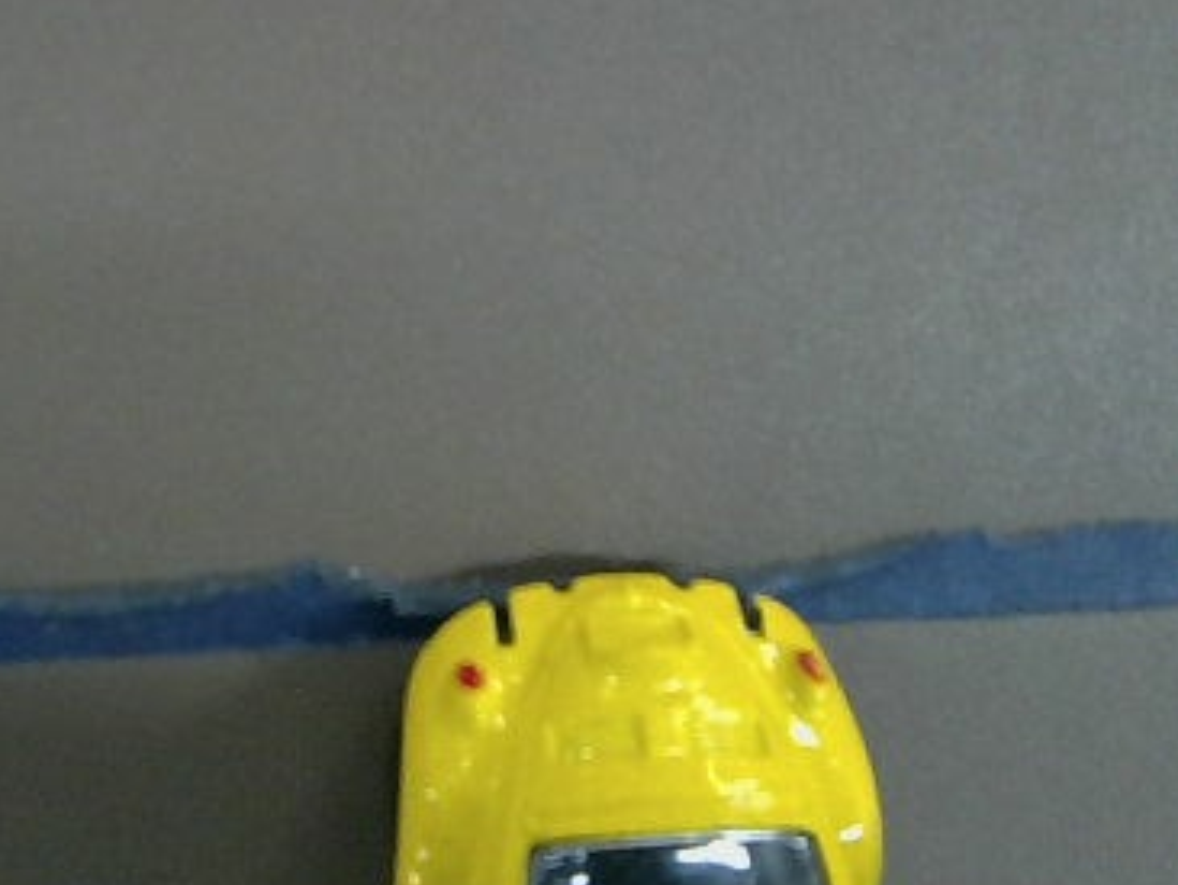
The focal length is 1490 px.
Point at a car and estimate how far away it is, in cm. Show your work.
Position in the image: (638, 793)
Edge pixels: (397, 823), (880, 823)
Span in pixels = 880 - 397 = 483 px
Actual span ~ 4.4 cm
Distance = focal length * actual span / span in pixels = 1490 * 4.4 / 483 = 13.6 cm
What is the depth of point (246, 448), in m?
0.149
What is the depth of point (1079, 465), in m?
0.162
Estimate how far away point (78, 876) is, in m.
0.152
